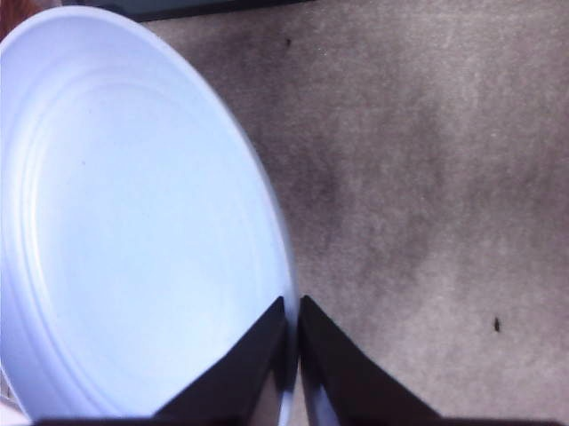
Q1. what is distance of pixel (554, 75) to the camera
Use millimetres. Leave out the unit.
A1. 157

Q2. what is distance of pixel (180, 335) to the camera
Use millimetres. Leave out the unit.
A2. 169

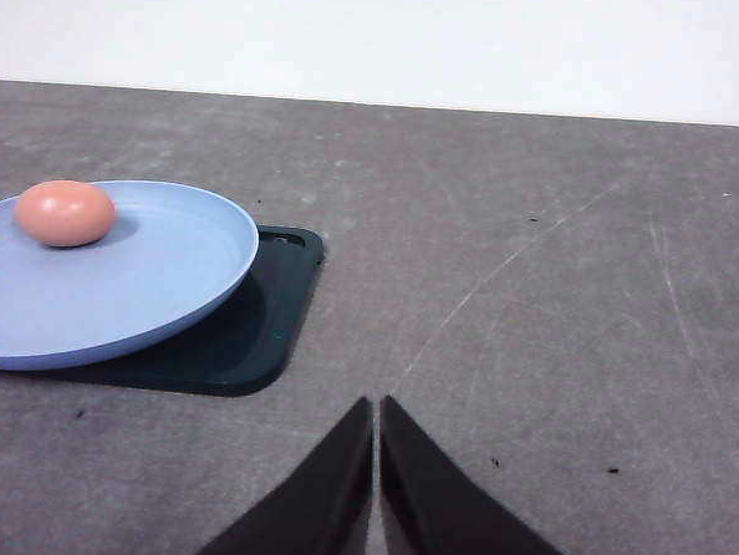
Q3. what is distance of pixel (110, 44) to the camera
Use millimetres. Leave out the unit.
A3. 696

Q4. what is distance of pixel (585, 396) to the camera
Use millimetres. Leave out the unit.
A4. 294

